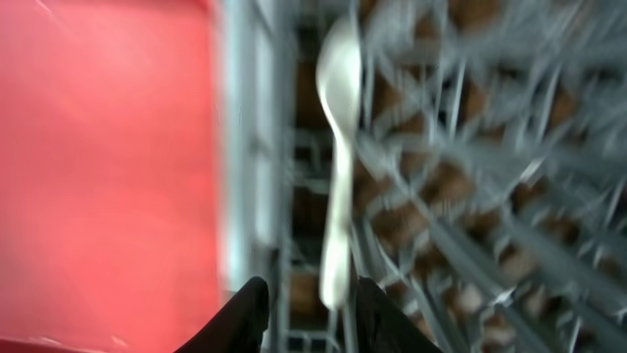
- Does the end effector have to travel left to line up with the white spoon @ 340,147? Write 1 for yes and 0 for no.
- 0
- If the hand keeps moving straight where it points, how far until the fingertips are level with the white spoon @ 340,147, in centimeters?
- 9.3 cm.
